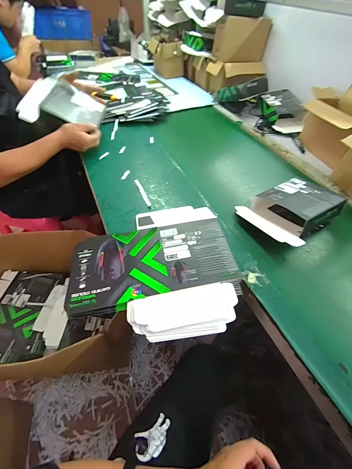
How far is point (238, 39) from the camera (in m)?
1.08
